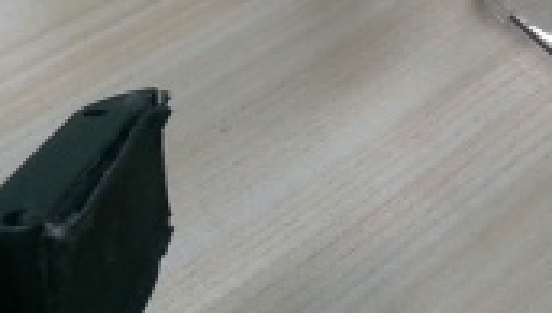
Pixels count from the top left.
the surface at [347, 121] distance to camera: 0.154 meters
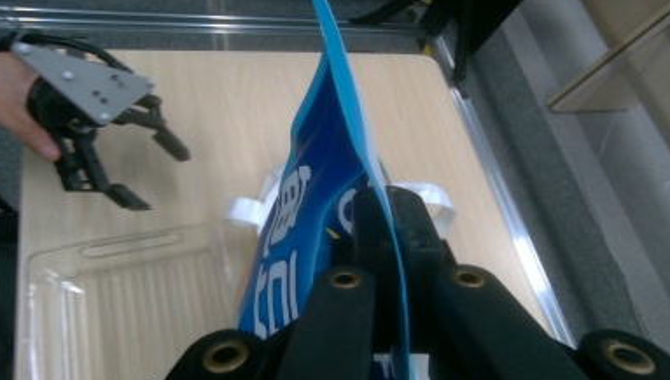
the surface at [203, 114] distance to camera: 0.502 meters
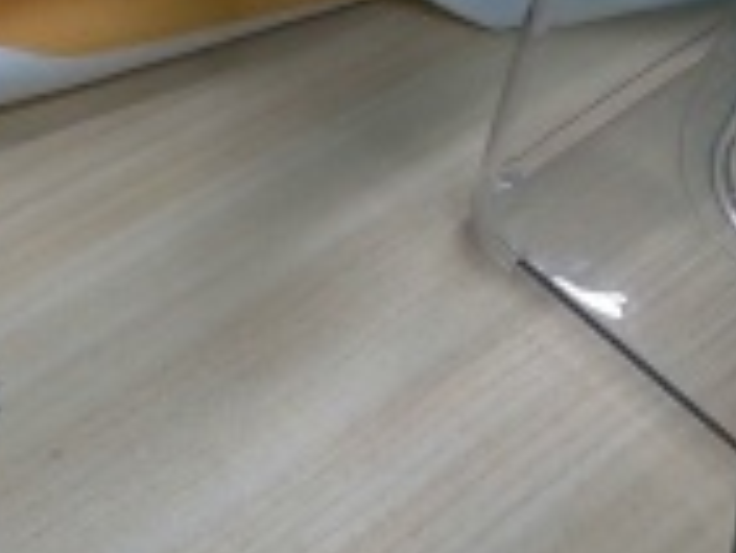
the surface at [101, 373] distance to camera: 0.155 meters
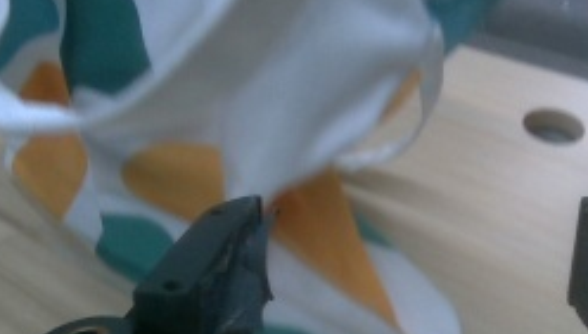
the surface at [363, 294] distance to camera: 0.238 meters
